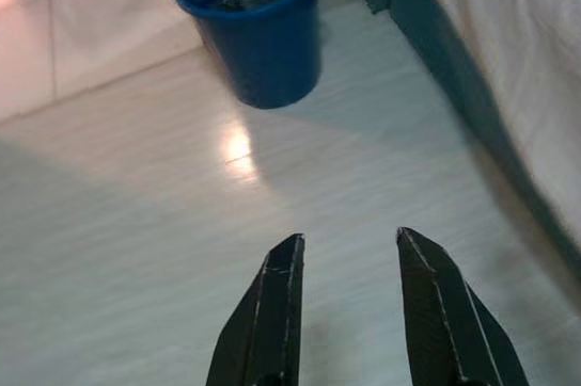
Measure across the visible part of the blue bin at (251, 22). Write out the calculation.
Real size: about 23.5 cm
Endpoints: (197, 22), (318, 22)
Apparent size = 318 - 197 = 121 px
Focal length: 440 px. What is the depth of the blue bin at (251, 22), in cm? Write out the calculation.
Distance = focal length * real size / apparent size = 440 * 23.5 / 121 = 85.5 cm
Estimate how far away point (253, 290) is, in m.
0.088
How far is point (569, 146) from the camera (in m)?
0.508
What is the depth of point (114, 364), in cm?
79.3
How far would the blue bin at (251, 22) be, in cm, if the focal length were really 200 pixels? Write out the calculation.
Distance = focal length * real size / apparent size = 200 * 23.5 / 121 = 38.8 cm
